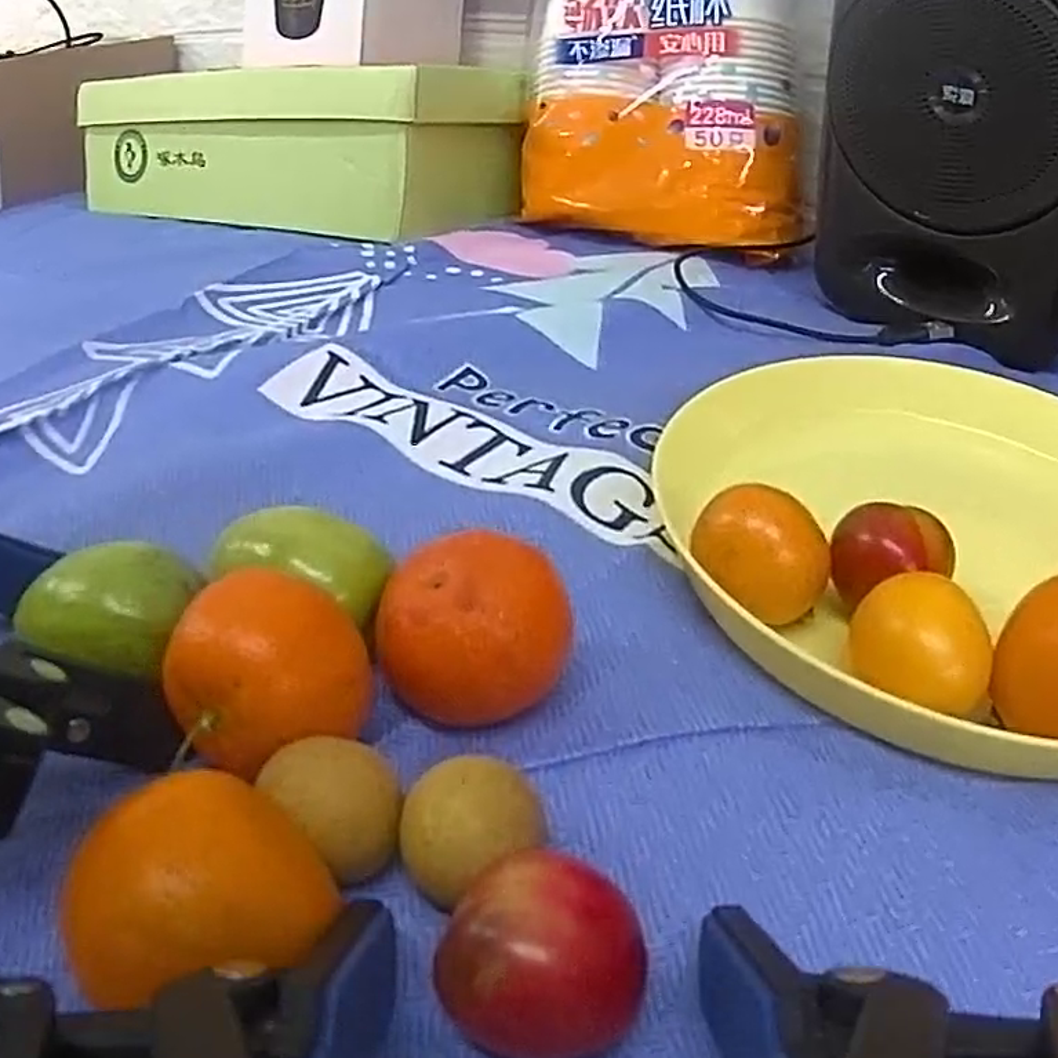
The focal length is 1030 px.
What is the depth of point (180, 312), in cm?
39.2
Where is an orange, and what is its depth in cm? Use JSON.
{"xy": [475, 614], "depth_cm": 19.7}
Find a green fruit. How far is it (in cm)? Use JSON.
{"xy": [106, 609], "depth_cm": 19.5}
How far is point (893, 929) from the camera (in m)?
0.17
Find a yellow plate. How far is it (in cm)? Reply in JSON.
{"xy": [1033, 483], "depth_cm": 30.3}
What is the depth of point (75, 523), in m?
0.27
